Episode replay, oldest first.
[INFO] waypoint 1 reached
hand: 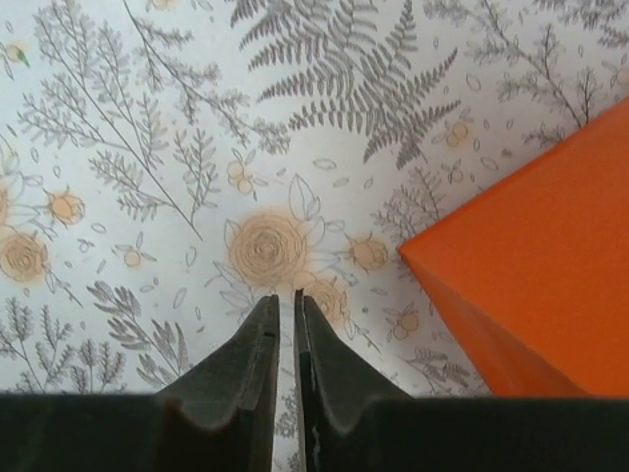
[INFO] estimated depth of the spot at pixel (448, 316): 282mm.
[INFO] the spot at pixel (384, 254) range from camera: 295mm.
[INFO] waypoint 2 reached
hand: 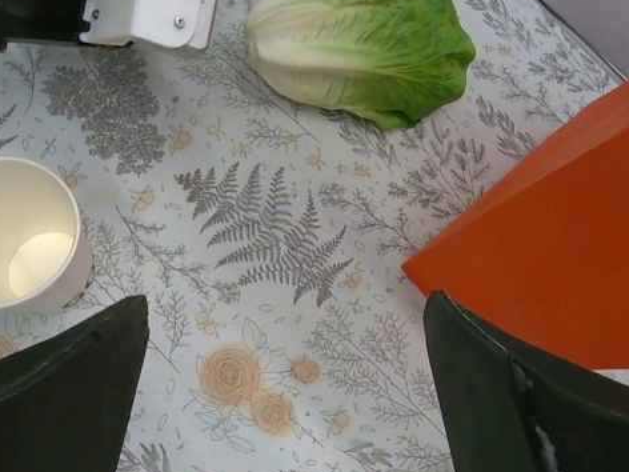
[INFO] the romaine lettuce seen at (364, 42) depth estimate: 399mm.
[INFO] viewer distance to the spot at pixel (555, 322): 306mm.
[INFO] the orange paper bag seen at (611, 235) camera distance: 232mm.
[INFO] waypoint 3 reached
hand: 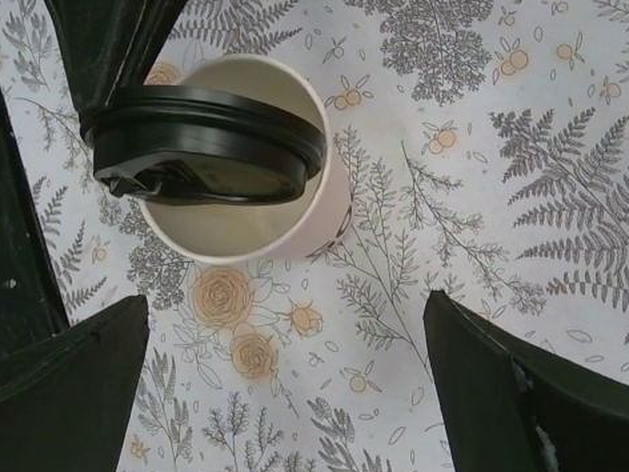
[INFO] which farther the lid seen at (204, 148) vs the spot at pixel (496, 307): The spot at pixel (496, 307).
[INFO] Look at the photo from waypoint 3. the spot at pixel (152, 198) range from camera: 205mm.
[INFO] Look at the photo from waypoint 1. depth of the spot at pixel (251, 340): 116mm.
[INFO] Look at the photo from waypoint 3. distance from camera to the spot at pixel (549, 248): 288mm.
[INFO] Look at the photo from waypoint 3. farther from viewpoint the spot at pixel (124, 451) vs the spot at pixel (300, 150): The spot at pixel (124, 451).
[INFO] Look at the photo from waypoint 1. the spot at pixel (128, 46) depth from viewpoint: 285mm.
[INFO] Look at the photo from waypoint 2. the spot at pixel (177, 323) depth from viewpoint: 388mm.
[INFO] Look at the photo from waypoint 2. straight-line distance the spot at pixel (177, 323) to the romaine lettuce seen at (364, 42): 255mm.
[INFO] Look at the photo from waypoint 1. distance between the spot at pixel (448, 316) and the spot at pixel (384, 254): 48mm.
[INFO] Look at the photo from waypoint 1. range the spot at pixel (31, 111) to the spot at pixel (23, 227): 66mm.
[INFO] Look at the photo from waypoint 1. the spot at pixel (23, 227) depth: 290mm.
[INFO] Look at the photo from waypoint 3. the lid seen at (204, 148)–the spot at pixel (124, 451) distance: 250mm.
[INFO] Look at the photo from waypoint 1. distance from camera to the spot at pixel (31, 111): 286mm.
